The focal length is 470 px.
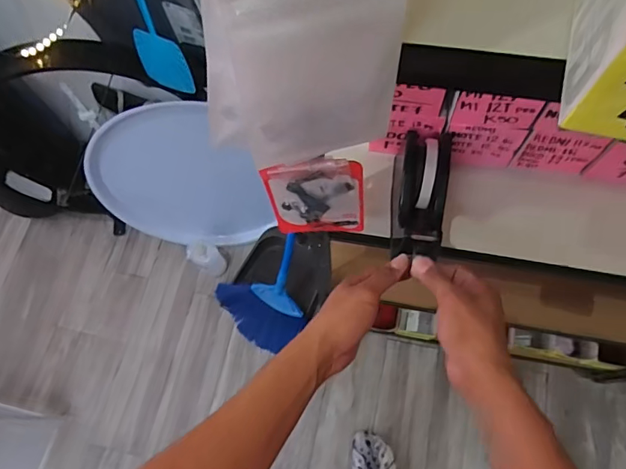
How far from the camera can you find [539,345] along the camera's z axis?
46.56 inches

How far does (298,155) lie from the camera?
36.7 centimetres

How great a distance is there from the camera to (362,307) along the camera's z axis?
465mm

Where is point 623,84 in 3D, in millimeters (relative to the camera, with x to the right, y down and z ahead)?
(151, -73, 230)

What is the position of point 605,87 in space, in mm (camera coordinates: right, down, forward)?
(146, -73, 235)

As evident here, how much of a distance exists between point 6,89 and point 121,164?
334mm

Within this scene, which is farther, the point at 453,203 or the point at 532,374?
the point at 532,374

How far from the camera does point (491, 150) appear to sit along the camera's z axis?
60.7cm

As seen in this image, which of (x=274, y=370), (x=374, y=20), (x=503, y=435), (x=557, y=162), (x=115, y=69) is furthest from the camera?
(x=115, y=69)

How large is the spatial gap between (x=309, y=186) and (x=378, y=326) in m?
0.79

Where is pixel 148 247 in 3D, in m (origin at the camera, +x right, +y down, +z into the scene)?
(-0.528, 0.043, 1.516)

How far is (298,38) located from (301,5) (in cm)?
1.9

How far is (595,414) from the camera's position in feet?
4.19

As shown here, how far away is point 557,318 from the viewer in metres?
0.94

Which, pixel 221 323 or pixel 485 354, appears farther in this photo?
pixel 221 323

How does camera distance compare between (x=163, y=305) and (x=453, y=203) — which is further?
(x=163, y=305)

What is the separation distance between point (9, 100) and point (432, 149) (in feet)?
3.76

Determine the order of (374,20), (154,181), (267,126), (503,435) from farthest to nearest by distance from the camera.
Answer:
(154,181) > (503,435) > (267,126) > (374,20)

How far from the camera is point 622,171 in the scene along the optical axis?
0.60m

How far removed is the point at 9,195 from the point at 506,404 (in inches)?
58.76

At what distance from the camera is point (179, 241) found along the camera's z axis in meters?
1.37

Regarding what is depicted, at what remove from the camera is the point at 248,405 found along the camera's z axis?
40.5 centimetres

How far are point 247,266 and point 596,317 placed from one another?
93.1 centimetres
